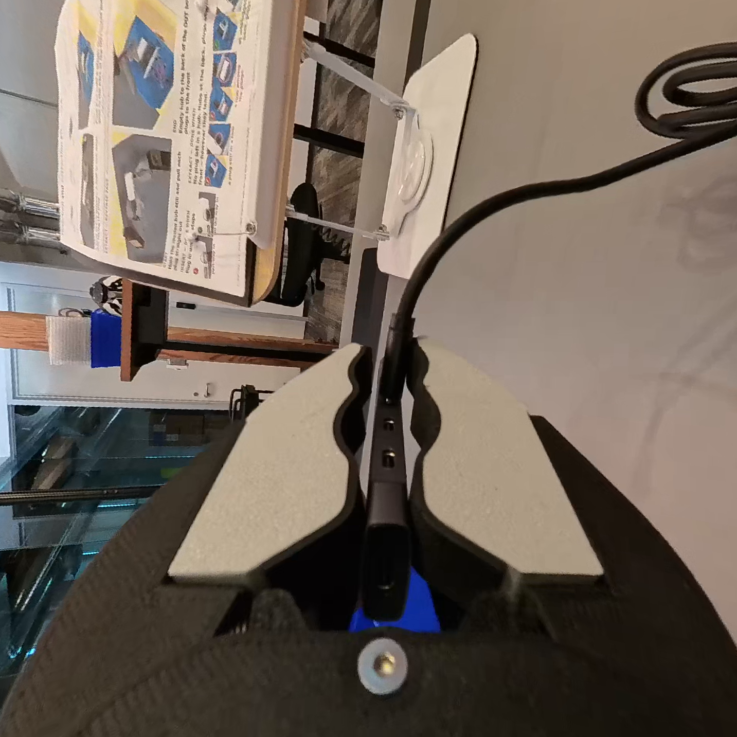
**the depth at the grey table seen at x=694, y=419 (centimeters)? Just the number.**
18

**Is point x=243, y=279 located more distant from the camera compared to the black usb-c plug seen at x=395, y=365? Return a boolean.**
true

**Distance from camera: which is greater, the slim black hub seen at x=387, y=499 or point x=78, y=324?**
point x=78, y=324

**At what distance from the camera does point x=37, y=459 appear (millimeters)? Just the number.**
4336

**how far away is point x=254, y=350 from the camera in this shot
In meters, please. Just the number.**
2.08

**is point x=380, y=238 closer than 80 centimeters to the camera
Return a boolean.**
true

